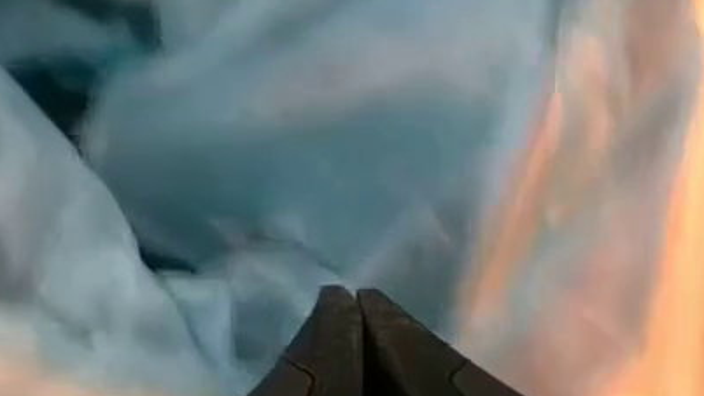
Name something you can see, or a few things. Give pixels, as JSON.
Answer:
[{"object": "sky-blue bag", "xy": [267, 275]}]

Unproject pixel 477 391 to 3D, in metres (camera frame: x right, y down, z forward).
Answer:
(0.014, 0.023, 0.067)

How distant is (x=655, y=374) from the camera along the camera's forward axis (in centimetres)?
38.2

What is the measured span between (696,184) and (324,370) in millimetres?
430

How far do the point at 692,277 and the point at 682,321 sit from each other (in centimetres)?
3.2

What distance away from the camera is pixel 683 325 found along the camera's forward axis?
393mm

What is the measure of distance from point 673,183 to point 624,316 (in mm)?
104

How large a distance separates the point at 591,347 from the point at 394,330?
1.105ft

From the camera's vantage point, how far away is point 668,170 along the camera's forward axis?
1.372 ft

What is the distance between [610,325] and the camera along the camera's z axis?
383 mm

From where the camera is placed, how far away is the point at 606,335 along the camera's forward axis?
1.250ft

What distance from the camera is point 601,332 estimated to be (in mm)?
381

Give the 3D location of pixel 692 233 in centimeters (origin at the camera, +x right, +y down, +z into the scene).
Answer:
(23.6, 2.5, 41.1)

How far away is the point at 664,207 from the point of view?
0.41 metres

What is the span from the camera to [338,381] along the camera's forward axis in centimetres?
6.8
